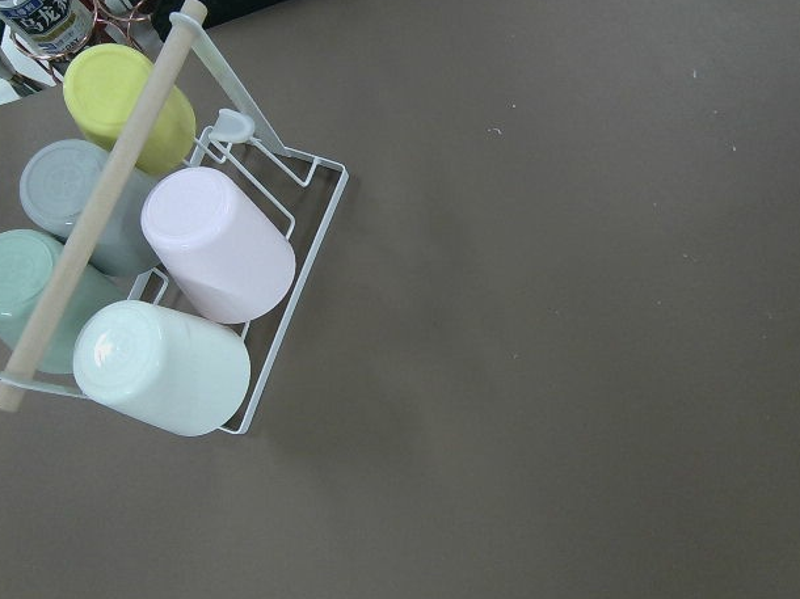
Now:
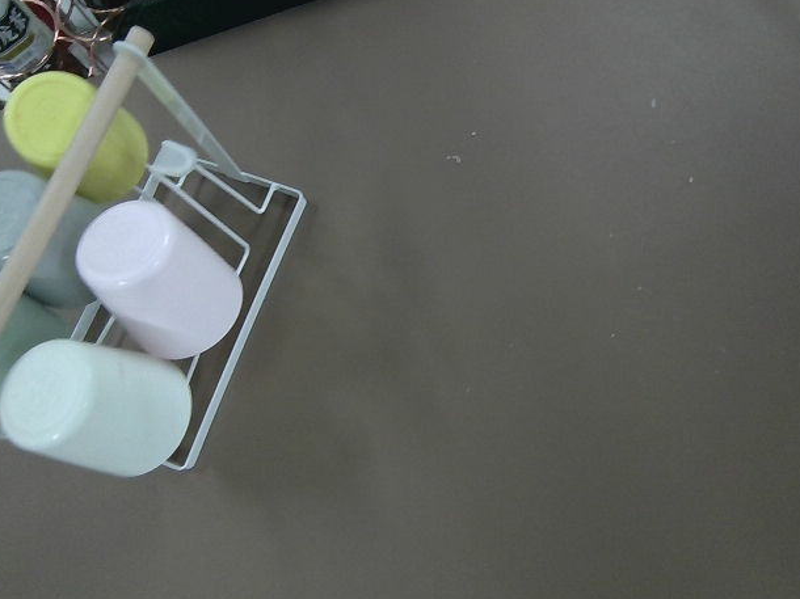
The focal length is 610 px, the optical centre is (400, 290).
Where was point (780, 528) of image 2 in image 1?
out of view
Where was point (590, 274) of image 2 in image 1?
[633, 241]
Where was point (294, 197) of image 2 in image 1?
[337, 170]
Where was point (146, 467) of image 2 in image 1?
[206, 426]
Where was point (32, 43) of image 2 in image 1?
[73, 24]
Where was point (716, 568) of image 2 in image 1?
[764, 526]
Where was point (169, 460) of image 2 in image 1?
[226, 425]
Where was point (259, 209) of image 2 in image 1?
[303, 182]
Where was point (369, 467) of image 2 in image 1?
[417, 432]
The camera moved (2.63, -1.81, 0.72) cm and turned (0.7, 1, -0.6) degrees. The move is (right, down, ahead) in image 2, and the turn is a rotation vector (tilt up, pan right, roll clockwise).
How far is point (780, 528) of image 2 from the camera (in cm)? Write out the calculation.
In image 1: out of view, so can't triangulate
Depth ~ 40.7 cm
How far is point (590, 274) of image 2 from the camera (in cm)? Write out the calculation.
In image 1: (633, 241)
Lens distortion: small
With the camera's turn undone = (633, 241) rotated by (-0.7, -1, 0.6) degrees = (621, 251)
Parallax in x = 621 - 590 = 31 px
Pixels from centre = 621 - 400 = 221 px
Depth = (focal length * move right - pixels from centre * move ahead) / parallax = (610 * 2.63 - 221 * 0.72) / 31 = (1604.3 - 159.12) / 31 = 1445.18 / 31 = 46.6 cm
